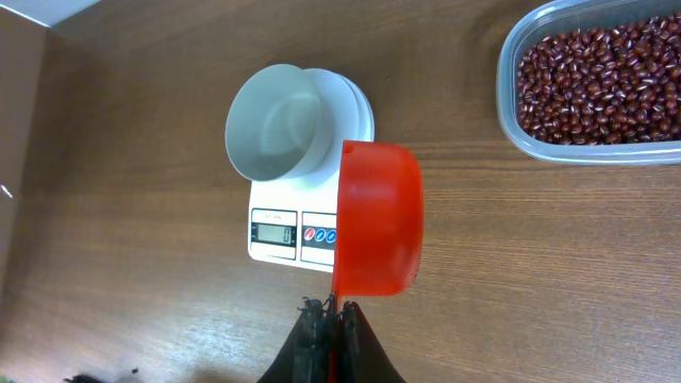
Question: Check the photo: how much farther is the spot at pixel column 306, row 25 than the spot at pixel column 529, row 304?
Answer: Just about 16.1 centimetres.

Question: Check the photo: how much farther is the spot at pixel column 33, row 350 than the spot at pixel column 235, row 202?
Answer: Just about 20.7 centimetres.

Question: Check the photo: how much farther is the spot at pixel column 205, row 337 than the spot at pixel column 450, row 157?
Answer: Just about 12.3 centimetres.

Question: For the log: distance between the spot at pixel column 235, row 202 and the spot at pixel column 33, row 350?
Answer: I get 58.4 centimetres.

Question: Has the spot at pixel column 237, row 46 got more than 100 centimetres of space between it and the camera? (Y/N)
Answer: N.

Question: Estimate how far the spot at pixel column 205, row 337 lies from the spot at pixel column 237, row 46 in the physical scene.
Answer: I get 41.4 centimetres.

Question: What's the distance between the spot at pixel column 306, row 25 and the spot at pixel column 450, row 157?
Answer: roughly 26.3 centimetres

